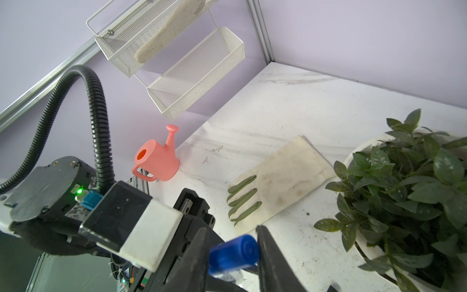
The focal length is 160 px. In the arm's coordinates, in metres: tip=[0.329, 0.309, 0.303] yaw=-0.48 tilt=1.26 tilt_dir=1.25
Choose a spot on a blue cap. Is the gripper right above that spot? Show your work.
Blue cap: at (233, 257)
Going straight down, the gripper lands at: (302, 281)
Offset right in the picture ≈ 0.004 m
Offset up in the picture ≈ -0.010 m, ignoring height (the point only appears above the landing spot because of the viewpoint)
Picture right, in the arm's axes = (cos(yaw), sin(yaw)) = (cos(-0.48), sin(-0.48)) = (0.887, -0.462)
Picture up, in the arm's axes = (-sin(yaw), cos(yaw)) = (0.462, 0.887)
Move = offset right · picture right + offset up · picture up = 0.004 · (0.887, -0.462) + (-0.010) · (0.462, 0.887) = (-0.001, -0.011) m
Target = tip + move = (0.329, 0.309) + (-0.001, -0.011) = (0.328, 0.298) m
Length of the move = √((-0.001)² + (-0.011)²) = 0.011 m
Lined up (within 0.02 m)? 0.011 < 0.02, so yes
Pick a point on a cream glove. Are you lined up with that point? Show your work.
Cream glove: at (278, 182)
Going straight down, the gripper lands at: (302, 281)
Offset right in the picture ≈ -0.001 m
Offset up in the picture ≈ 0.170 m
Picture right, in the arm's axes = (cos(yaw), sin(yaw)) = (cos(-0.48), sin(-0.48)) = (0.887, -0.462)
Picture up, in the arm's axes = (-sin(yaw), cos(yaw)) = (0.462, 0.887)
Move = offset right · picture right + offset up · picture up = -0.001 · (0.887, -0.462) + 0.170 · (0.462, 0.887) = (0.078, 0.151) m
Target = tip + move = (0.329, 0.309) + (0.078, 0.151) = (0.407, 0.460) m
Length of the move = √(0.078² + 0.151²) = 0.170 m
Lined up (within 0.02 m)? 0.170 ≥ 0.02, so no
